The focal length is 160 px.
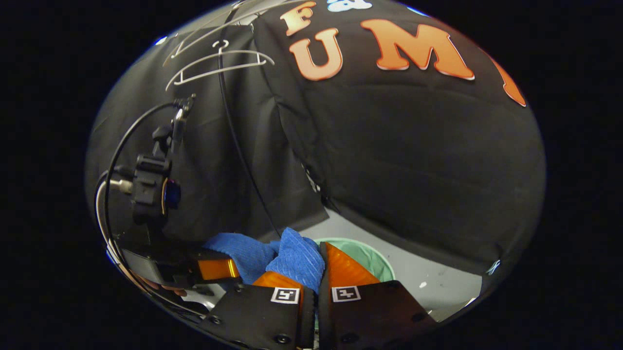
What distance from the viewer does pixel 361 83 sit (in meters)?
0.498

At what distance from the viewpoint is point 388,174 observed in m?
0.637

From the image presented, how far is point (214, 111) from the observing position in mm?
629

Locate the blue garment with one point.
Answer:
(298, 257)

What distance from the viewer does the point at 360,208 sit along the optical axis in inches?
34.77

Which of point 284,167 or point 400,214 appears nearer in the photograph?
point 400,214

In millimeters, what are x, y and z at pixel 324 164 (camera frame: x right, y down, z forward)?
(72, -96, 918)

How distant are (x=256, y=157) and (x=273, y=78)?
57.3 centimetres

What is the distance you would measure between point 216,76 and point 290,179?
836 millimetres

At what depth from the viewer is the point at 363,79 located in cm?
47.8

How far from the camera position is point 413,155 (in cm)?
51.1

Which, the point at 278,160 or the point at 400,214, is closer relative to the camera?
the point at 400,214

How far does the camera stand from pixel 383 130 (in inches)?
21.89

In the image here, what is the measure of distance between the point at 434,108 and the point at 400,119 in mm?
154

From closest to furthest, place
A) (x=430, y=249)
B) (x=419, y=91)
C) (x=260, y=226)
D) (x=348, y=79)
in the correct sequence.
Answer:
(x=419, y=91), (x=348, y=79), (x=430, y=249), (x=260, y=226)

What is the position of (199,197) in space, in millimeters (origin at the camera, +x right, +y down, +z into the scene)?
(-662, 122, 730)

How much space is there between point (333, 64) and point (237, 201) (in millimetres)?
980

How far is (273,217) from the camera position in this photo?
0.932m
